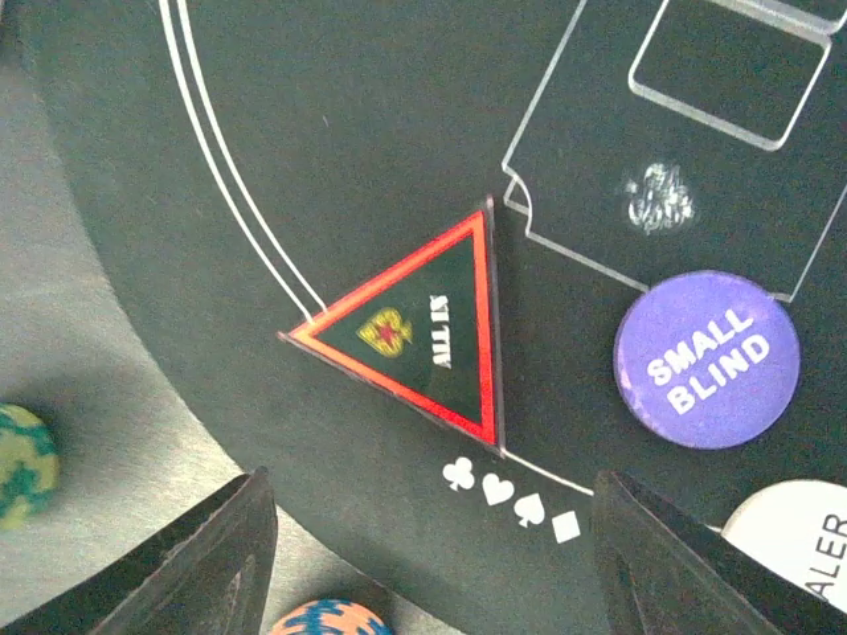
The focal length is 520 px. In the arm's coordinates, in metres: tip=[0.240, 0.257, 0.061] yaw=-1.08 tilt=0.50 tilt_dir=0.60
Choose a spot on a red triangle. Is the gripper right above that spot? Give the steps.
Red triangle: pixel (474, 228)
Going straight down, the gripper lands at: (442, 445)
Error right in the image ~ 0.008 m
Error up in the image ~ 0.060 m
Image right, in the arm's axes = (cos(yaw), sin(yaw)) = (cos(-1.08), sin(-1.08)) = (0.471, -0.882)
Image up, in the arm's axes = (-sin(yaw), cos(yaw)) = (0.882, 0.471)
Move = error right * image right + error up * image up = 0.008 * (0.471, -0.882) + 0.060 * (0.882, 0.471) = (0.057, 0.021) m
New position = tip + move = (0.240, 0.257) + (0.057, 0.021) = (0.297, 0.278) m
Length of the move = sqrt(0.057**2 + 0.021**2) = 0.061 m
Lined up (within 0.02 m)? 0.061 >= 0.02, so no
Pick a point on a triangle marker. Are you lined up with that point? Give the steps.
Triangle marker: pixel (413, 331)
Going straight down, the gripper lands at: (442, 445)
Error right in the image ~ -0.009 m
Error up in the image ~ 0.033 m
Image right, in the arm's axes = (cos(yaw), sin(yaw)) = (cos(-1.08), sin(-1.08)) = (0.471, -0.882)
Image up, in the arm's axes = (-sin(yaw), cos(yaw)) = (0.882, 0.471)
Move = error right * image right + error up * image up = -0.009 * (0.471, -0.882) + 0.033 * (0.882, 0.471) = (0.025, 0.023) m
New position = tip + move = (0.240, 0.257) + (0.025, 0.023) = (0.265, 0.280) m
Length of the move = sqrt(0.025**2 + 0.023**2) = 0.034 m
Lined up (within 0.02 m)? 0.034 >= 0.02, so no
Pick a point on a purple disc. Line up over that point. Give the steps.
Purple disc: pixel (707, 347)
Going straight down, the gripper lands at: (442, 445)
Error right in the image ~ 0.071 m
Error up in the image ~ 0.028 m
Image right, in the arm's axes = (cos(yaw), sin(yaw)) = (cos(-1.08), sin(-1.08)) = (0.471, -0.882)
Image up, in the arm's axes = (-sin(yaw), cos(yaw)) = (0.882, 0.471)
Move = error right * image right + error up * image up = 0.071 * (0.471, -0.882) + 0.028 * (0.882, 0.471) = (0.058, -0.049) m
New position = tip + move = (0.240, 0.257) + (0.058, -0.049) = (0.298, 0.208) m
Length of the move = sqrt(0.058**2 + (-0.049)**2) = 0.076 m
Lined up before moving (within 0.02 m)? 0.076 >= 0.02, so no
